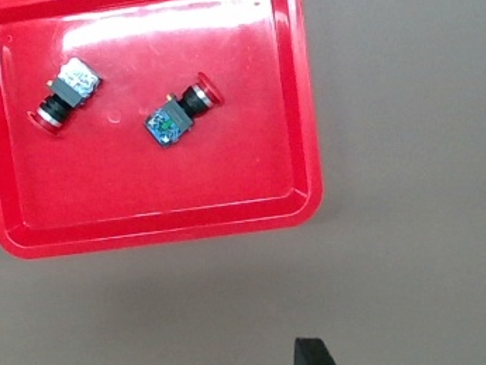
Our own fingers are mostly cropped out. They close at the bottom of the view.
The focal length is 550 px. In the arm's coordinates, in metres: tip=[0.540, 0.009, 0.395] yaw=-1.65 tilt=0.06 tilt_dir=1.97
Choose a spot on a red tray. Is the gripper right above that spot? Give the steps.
Red tray: at (10, 221)
Where the gripper would land: (181, 157)
Gap right in the image ~ -0.177 m
Gap up in the image ~ -0.062 m
Image right, in the arm's axes = (cos(yaw), sin(yaw)) = (cos(-1.65), sin(-1.65)) = (-0.079, -0.997)
Image up, in the arm's axes = (-sin(yaw), cos(yaw)) = (0.997, -0.079)
Move = gap right * image right + gap up * image up = -0.177 * (-0.079, -0.997) + (-0.062) * (0.997, -0.079) = (-0.048, 0.181) m
New position = tip + move = (0.540, 0.009) + (-0.048, 0.181) = (0.492, 0.190) m
Length of the move = sqrt((-0.048)**2 + 0.181**2) = 0.187 m
Lined up (within 0.02 m)? 0.187 >= 0.02, so no
